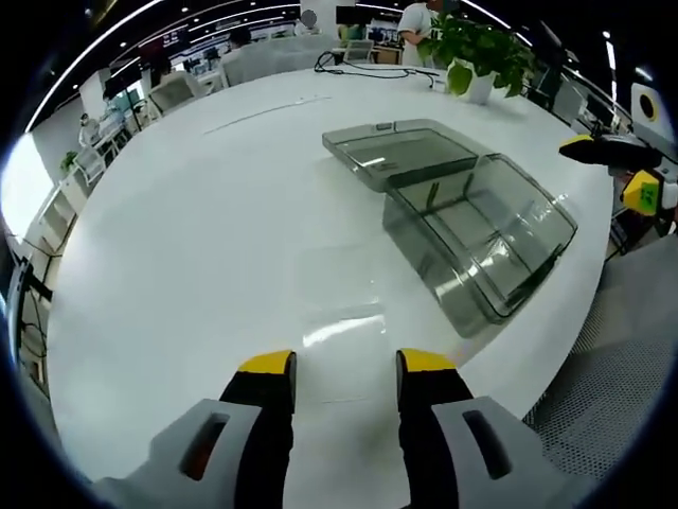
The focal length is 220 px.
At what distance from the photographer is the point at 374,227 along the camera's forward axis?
17.8 centimetres

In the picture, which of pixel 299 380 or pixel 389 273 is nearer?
pixel 299 380

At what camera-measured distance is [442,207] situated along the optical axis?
0.190m

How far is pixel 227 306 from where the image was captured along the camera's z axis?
5.52 inches

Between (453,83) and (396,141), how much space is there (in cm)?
44.5

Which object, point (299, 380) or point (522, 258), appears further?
point (522, 258)

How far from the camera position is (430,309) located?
0.137 meters

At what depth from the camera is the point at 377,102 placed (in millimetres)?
375

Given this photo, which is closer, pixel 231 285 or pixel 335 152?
pixel 231 285

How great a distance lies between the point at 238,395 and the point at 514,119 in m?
0.800

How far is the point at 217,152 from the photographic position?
0.276 metres

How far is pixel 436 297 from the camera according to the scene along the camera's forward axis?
13.8cm

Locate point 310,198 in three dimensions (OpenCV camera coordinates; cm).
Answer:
(-3.1, -5.1, 20.0)

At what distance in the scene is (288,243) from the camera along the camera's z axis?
6.73 inches

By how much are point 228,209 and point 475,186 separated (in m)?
0.249

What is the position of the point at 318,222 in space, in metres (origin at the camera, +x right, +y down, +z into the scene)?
(-0.021, -0.026, 0.183)

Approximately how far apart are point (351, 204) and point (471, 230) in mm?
111

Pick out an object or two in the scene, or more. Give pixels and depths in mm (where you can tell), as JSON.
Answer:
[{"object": "box", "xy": [482, 239], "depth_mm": 168}, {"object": "faint clear strip", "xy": [344, 323]}]
